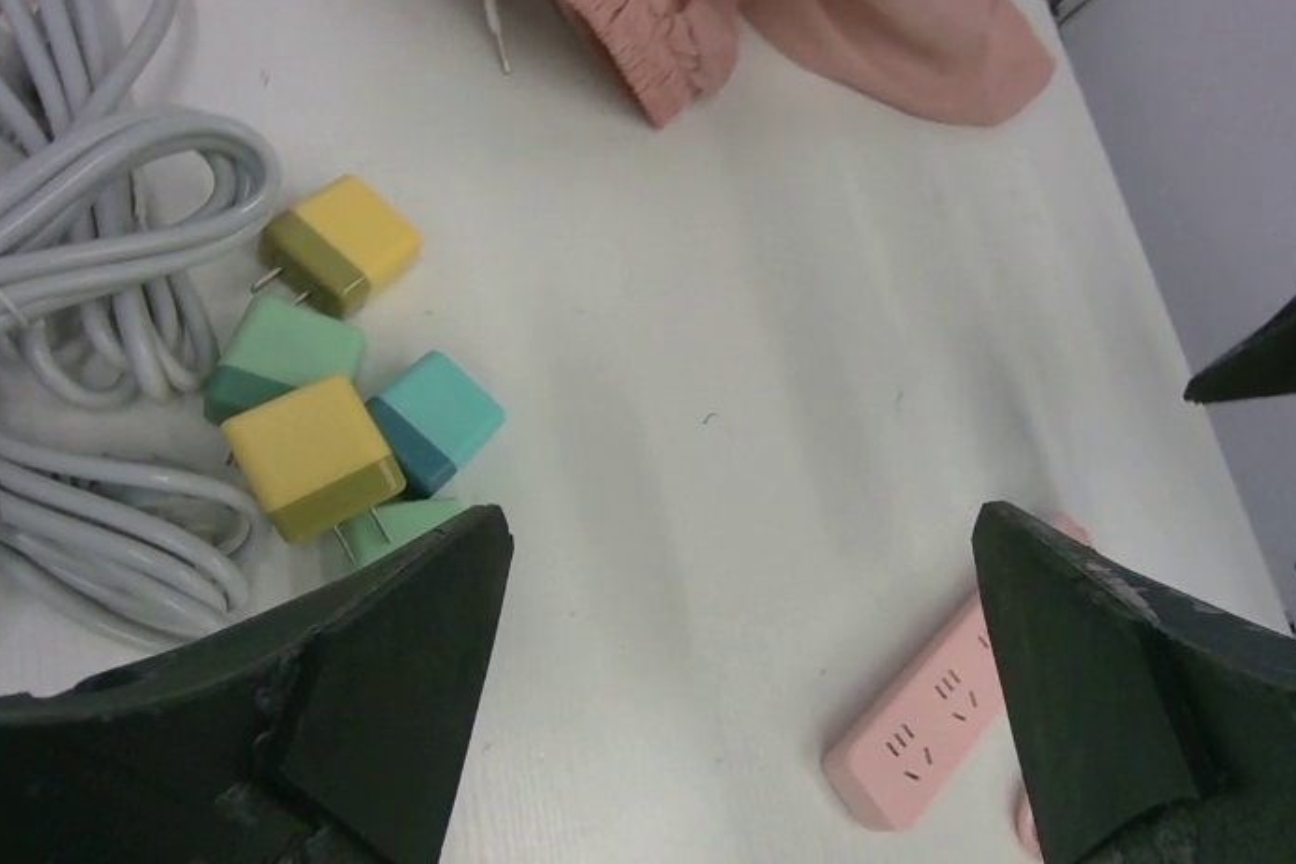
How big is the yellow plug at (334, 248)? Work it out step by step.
Physical span ≈ 4.9 cm
Edges: (294, 289), (383, 200)
Span in pixels = √((383 - 294)² + (289 - 200)²) = 126 px
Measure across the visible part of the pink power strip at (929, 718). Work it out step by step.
Physical span ≈ 4.8 cm
Edges: (893, 685), (967, 753)
Span in pixels = √((967 - 893)² + (753 - 685)²) = 100 px
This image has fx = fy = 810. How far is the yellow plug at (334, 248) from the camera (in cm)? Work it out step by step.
Distance = focal length · physical span / span in pixels = 810 · 4.9 / 126 = 31.5 cm
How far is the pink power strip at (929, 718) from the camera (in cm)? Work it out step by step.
Distance = focal length · physical span / span in pixels = 810 · 4.8 / 100 = 38.9 cm
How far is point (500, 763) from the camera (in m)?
0.304
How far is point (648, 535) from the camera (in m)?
0.368
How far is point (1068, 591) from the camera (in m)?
0.106
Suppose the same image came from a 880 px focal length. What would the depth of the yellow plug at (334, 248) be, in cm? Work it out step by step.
Distance = focal length · physical span / span in pixels = 880 · 4.9 / 126 = 34.2 cm
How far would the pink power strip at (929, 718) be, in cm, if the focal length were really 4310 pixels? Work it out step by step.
Distance = focal length · physical span / span in pixels = 4310 · 4.8 / 100 = 206.9 cm
